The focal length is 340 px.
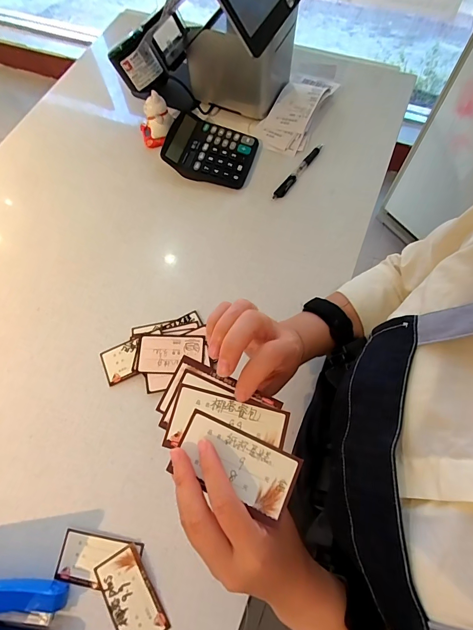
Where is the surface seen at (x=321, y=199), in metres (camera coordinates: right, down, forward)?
(0.139, -0.189, 0.555)

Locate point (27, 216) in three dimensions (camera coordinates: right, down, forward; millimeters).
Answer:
(-356, -168, 577)

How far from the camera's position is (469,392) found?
0.21 meters

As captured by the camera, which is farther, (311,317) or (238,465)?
(311,317)

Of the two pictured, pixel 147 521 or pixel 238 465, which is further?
pixel 147 521

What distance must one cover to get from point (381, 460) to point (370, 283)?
0.22 m

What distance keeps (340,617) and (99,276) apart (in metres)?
0.49

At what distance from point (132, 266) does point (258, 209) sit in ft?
0.72

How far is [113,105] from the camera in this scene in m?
2.13

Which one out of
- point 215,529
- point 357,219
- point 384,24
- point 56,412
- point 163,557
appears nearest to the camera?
point 215,529

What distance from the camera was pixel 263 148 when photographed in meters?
0.59

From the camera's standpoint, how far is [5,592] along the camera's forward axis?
34.2 cm

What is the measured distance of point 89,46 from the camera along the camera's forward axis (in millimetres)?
1786

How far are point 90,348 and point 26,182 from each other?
364 mm

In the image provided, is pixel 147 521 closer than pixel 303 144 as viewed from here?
Yes

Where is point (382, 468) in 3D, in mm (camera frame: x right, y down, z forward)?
(94, 99, 218)

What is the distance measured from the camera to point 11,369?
46.0 cm

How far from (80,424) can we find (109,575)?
168mm

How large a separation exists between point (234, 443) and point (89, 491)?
0.25 metres

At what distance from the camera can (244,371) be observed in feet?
0.84

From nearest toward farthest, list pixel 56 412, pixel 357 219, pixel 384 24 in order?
pixel 56 412 → pixel 357 219 → pixel 384 24

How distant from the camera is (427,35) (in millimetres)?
1947

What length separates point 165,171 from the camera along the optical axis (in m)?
0.57
